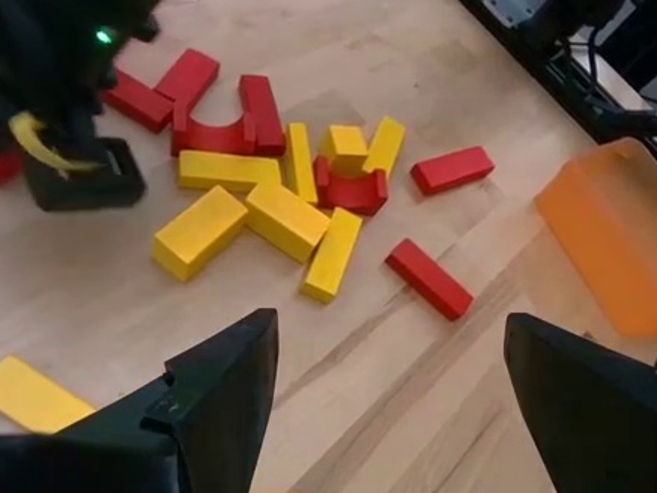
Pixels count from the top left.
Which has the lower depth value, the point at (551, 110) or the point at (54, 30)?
the point at (54, 30)
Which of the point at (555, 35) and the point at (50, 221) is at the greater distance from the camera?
the point at (555, 35)
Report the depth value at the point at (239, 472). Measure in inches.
~3.2in
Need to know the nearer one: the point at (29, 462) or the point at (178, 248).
the point at (29, 462)
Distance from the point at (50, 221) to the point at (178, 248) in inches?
~3.4in
